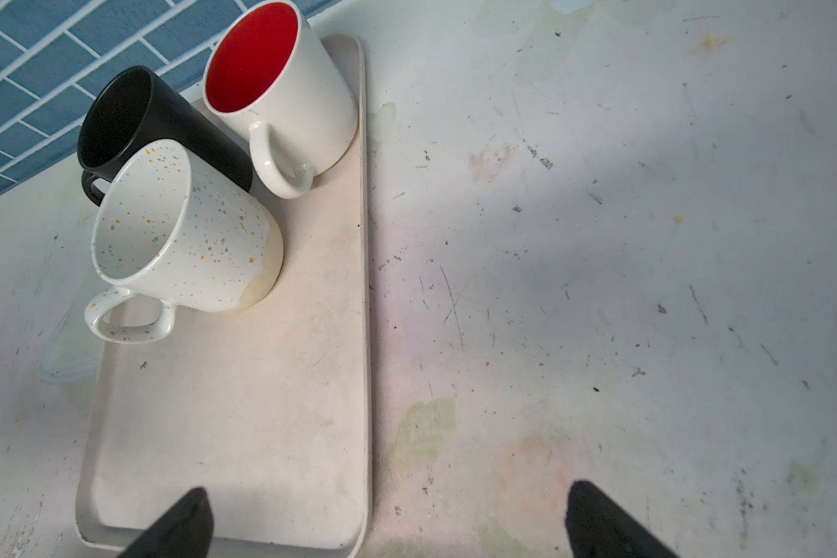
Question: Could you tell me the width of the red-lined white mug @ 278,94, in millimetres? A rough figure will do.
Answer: 79 mm.

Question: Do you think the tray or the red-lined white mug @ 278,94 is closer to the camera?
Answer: The red-lined white mug.

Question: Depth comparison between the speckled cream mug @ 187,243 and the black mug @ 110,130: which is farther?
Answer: The black mug.

